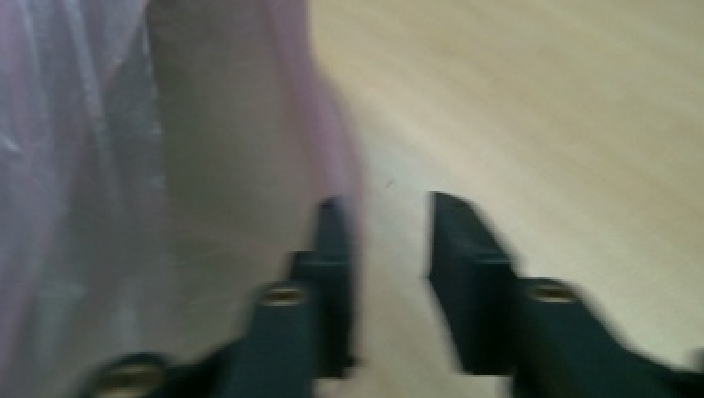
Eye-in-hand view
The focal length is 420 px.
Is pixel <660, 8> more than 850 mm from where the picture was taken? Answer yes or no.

No.

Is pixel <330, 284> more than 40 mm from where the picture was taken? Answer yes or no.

Yes.

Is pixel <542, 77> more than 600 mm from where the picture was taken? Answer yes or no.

No.

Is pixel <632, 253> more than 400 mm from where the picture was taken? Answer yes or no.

No.

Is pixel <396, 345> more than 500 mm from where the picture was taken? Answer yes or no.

No.

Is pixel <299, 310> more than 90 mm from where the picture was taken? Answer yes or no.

No.

